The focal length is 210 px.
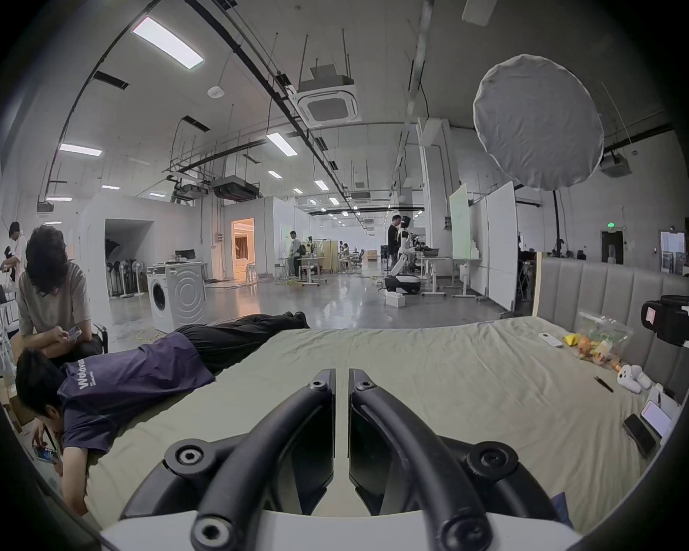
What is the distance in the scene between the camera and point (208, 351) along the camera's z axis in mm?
609

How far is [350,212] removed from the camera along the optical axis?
7356 mm

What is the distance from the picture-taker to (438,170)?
5344 millimetres

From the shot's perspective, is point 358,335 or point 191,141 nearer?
point 358,335

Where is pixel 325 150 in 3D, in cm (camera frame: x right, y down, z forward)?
(-66.4, -450.6, 670.6)

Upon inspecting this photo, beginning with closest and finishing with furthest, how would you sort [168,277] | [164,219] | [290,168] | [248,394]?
[248,394], [168,277], [164,219], [290,168]

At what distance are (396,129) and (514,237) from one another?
5.327 metres

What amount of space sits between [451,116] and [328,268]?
21.096 feet

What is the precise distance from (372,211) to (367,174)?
1712mm

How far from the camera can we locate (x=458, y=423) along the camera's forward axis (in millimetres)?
357

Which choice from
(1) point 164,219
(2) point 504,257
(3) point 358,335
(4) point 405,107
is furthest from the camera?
(1) point 164,219

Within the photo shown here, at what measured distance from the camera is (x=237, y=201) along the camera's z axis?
6834 mm

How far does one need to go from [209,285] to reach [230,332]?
645.3cm

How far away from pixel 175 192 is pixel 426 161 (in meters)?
8.201

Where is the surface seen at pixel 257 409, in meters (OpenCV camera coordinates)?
(-0.224, 0.346, 0.442)

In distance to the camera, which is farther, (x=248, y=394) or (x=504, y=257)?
(x=504, y=257)

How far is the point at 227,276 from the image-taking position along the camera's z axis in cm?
692.9

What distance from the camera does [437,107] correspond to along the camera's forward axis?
427.8 cm

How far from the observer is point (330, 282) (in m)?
5.714

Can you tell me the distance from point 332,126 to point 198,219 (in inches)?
221.08

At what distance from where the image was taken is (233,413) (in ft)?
1.355

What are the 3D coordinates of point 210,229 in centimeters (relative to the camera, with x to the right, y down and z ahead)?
(-466.2, -161.4, 632.6)

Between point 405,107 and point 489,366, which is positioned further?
point 405,107
